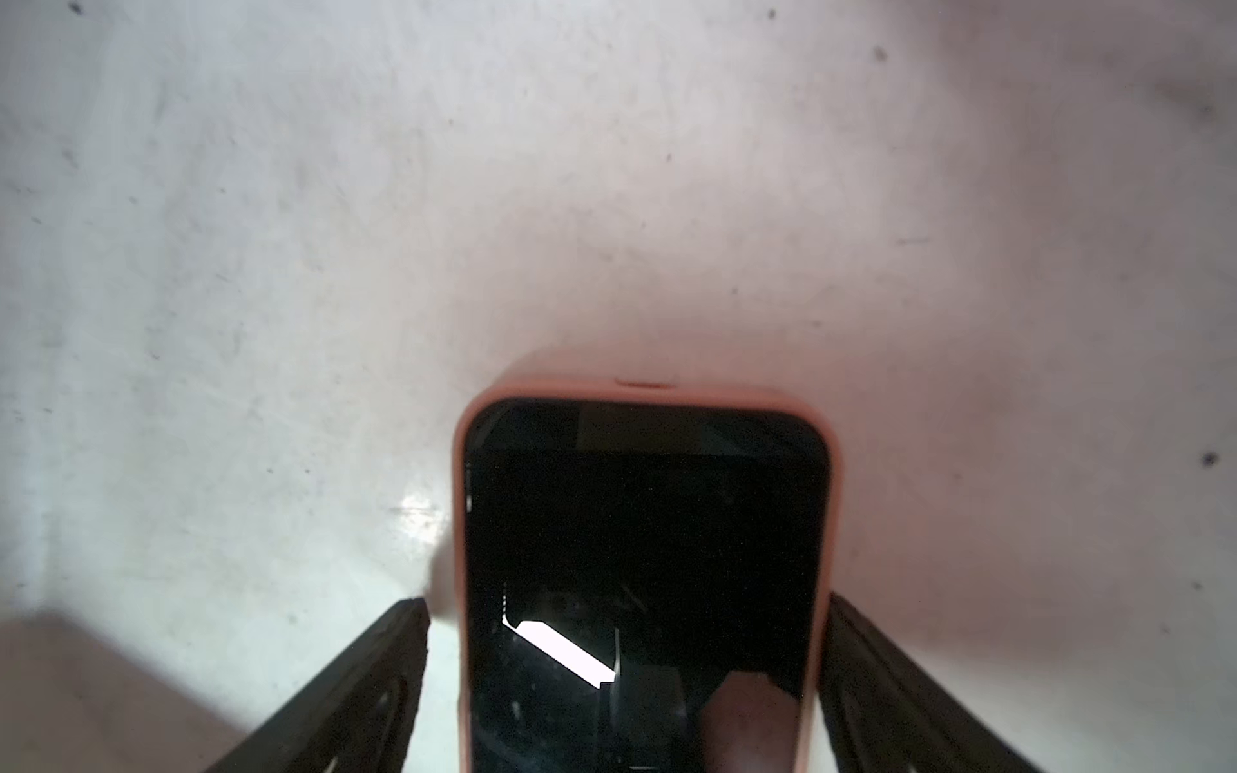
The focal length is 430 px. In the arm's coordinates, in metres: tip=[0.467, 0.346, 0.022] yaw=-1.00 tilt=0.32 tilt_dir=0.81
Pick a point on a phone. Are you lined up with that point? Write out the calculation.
Phone: pixel (643, 536)
Going straight down, the gripper lands at: (612, 630)
Error right in the picture: about 0.006 m
Error up in the picture: about 0.026 m
Picture right, in the arm's axes = (cos(yaw), sin(yaw)) = (cos(-1.00), sin(-1.00)) = (0.540, -0.841)
Picture up, in the arm's axes = (-sin(yaw), cos(yaw)) = (0.841, 0.540)
Move = error right * picture right + error up * picture up = 0.006 * (0.540, -0.841) + 0.026 * (0.841, 0.540) = (0.025, 0.009) m
Goal = tip + move = (0.467, 0.346) + (0.025, 0.009) = (0.492, 0.355) m
Length of the move = sqrt(0.025^2 + 0.009^2) = 0.027 m
Lined up (within 0.02 m)? 0.027 >= 0.02, so no
